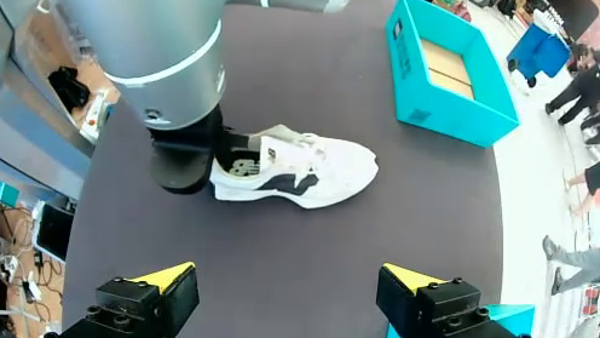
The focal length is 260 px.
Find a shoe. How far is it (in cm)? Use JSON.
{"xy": [313, 171], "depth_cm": 37.9}
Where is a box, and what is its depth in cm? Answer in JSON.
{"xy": [478, 114], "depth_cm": 42.9}
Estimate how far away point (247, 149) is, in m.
0.349
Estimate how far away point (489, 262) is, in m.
0.436
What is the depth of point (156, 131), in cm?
24.1
